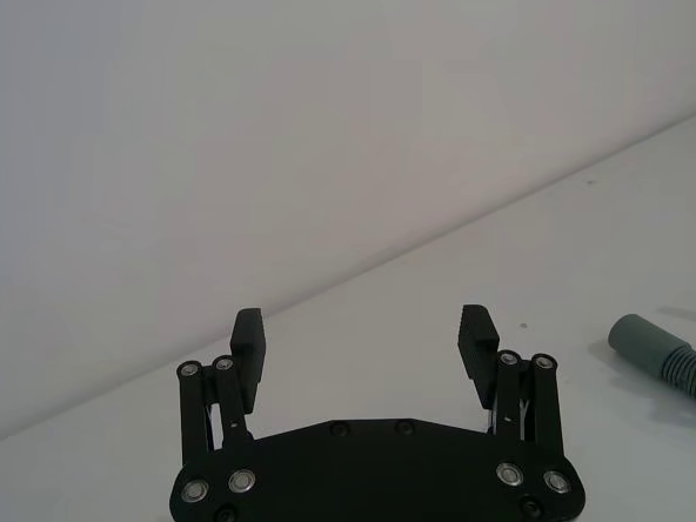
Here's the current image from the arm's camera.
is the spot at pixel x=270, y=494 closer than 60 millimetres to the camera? no
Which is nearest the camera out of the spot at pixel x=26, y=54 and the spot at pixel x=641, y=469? spot at pixel x=641, y=469
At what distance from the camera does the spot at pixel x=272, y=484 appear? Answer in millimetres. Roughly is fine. 93
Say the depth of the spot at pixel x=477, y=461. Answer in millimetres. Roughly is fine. 97
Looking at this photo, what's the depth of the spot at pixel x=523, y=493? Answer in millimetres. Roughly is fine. 90
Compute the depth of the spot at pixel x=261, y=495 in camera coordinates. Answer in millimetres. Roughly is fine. 91
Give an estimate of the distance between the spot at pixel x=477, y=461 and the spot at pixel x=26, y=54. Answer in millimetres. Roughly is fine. 334
